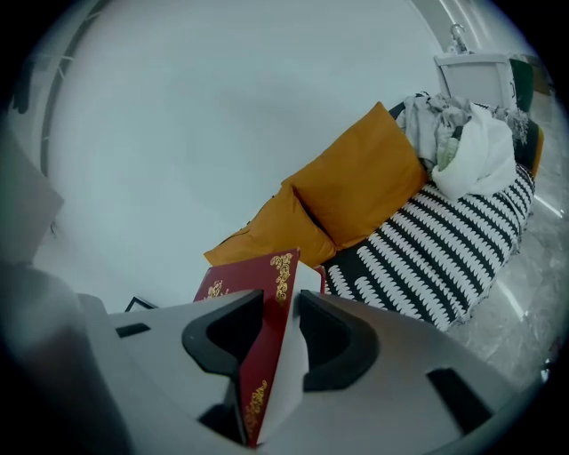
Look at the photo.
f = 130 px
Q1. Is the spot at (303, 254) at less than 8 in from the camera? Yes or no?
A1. no

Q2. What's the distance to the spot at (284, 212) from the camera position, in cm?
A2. That's 44.1 cm.

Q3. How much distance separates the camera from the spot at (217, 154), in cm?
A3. I'd estimate 49.4 cm.

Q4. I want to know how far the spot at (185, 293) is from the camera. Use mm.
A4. 715 mm.

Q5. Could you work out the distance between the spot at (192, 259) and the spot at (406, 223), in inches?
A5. Close to 44.5 in.

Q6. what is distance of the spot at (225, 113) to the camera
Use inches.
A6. 16.2 in or so.

